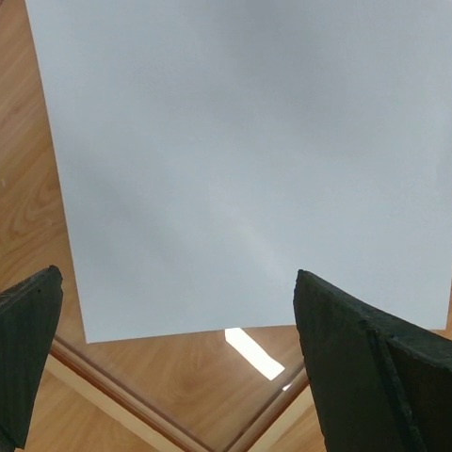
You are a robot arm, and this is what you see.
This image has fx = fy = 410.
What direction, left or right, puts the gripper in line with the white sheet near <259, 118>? Right
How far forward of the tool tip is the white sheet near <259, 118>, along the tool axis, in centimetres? 20.2 cm
